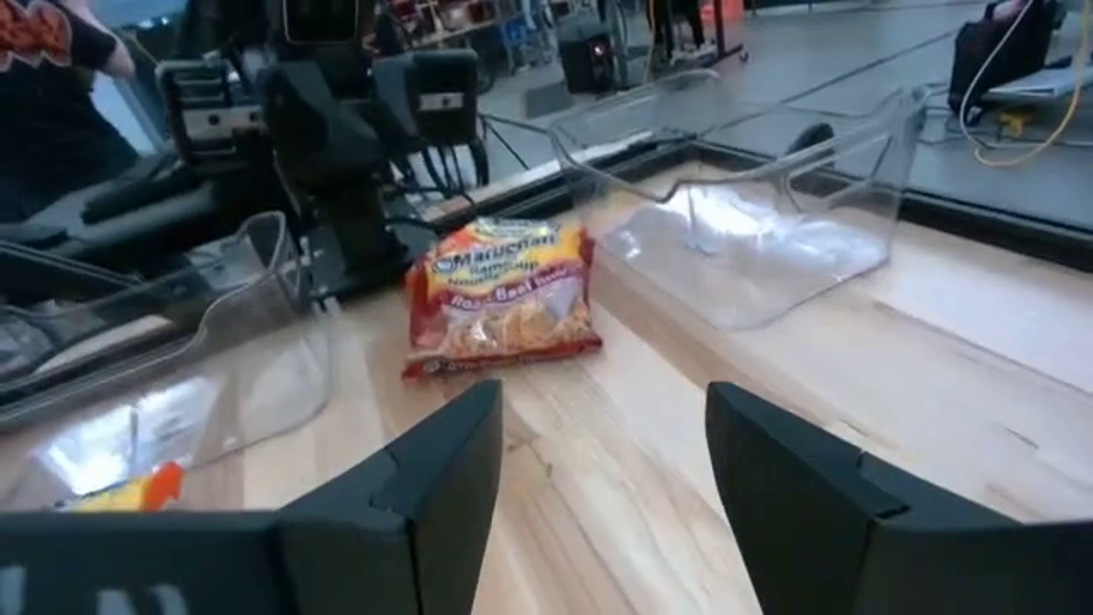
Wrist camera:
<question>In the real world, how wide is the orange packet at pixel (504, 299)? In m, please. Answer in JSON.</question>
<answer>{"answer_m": 0.140}</answer>
